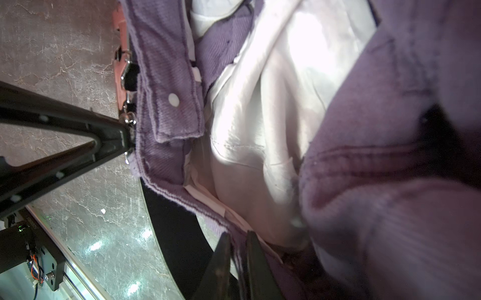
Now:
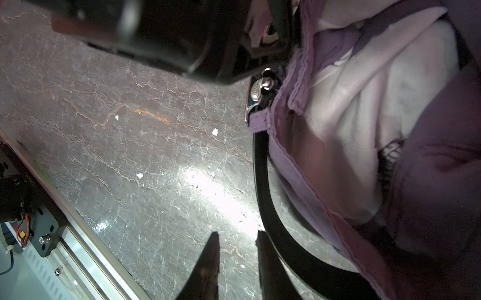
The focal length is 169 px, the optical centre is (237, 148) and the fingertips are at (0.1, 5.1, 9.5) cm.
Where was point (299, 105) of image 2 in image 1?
[170, 134]
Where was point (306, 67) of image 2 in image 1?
[151, 93]
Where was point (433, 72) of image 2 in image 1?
[336, 43]
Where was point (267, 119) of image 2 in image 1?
[135, 167]
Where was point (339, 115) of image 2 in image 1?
[245, 122]
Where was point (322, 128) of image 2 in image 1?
[225, 146]
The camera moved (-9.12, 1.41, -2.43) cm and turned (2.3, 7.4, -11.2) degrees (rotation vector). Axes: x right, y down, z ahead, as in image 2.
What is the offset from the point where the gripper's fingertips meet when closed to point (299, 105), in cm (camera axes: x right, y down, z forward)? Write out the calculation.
Match in image 1: (170, 134)
Lens distortion: small
With the camera's turn undone = (170, 134) rotated by (-2.3, -7.4, 11.2) degrees = (147, 124)
Shift in x = 147 - 299 = -152 px
Pixels from centre = 147 - 237 = -90 px
Depth = (focal length × move right - pixels from centre × move ahead) / shift = (169 × (-9.12) - (-90) × (-2.43)) / (-152) = (-1541.28 - 218.7) / (-152) = -1759.98 / (-152) = 11.6 cm
Right of the camera ≈ 4.3 cm
Down from the camera ≈ -2.8 cm
From the fingertips = (right, down, depth) - fingertips = (4.3, -2.8, 11.6) - (0.1, 5.1, 9.5) = (4.2, -7.9, 2.1) cm
If I closed now, would that point be between the fingertips? no
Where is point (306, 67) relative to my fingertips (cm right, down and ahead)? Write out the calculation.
Match in image 1: (151, 93)
Lens distortion: small
With the camera's turn undone = (151, 93) rotated by (-2.3, -7.4, 11.2) degrees = (136, 78)
Shift in x = 136 - 306 = -170 px
Pixels from centre = 136 - 237 = -101 px
Depth = (focal length × move right - pixels from centre × move ahead) / shift = (169 × (-9.12) - (-101) × (-2.43)) / (-170) = (-1541.28 - 245.43) / (-170) = -1786.71 / (-170) = 10.5 cm
Right of the camera ≈ 4.3 cm
Down from the camera ≈ -4.7 cm
From the fingertips = (right, down, depth) - fingertips = (4.3, -4.7, 10.5) - (0.1, 5.1, 9.5) = (4.2, -9.8, 1.0) cm
If I closed now, would that point be between the fingertips? no
